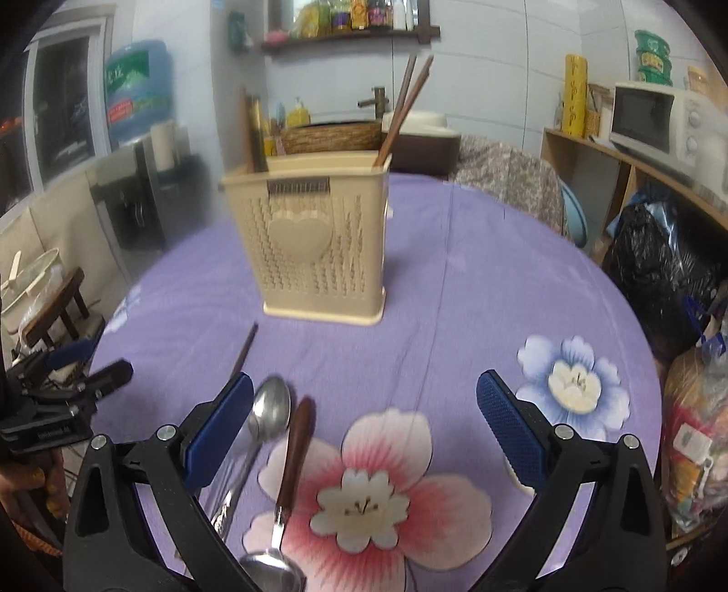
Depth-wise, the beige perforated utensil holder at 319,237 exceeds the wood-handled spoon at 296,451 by 5.2cm.
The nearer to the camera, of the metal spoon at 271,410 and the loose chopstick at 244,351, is the metal spoon.
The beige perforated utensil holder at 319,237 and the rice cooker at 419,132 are 60.3cm apart.
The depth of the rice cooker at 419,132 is 65.3cm.
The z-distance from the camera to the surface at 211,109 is 74.2cm.
